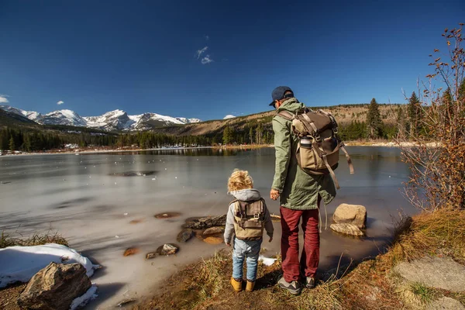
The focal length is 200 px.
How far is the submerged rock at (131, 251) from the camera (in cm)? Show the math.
Edges: (123, 253), (138, 249)
Physical size ≈ 37.1 cm
Size in pixels = √((138 - 123)² + (253 - 249)²) = 16 px
Depth = focal length · physical size / size in pixels = 200 · 37.1 / 16 = 463.8 cm
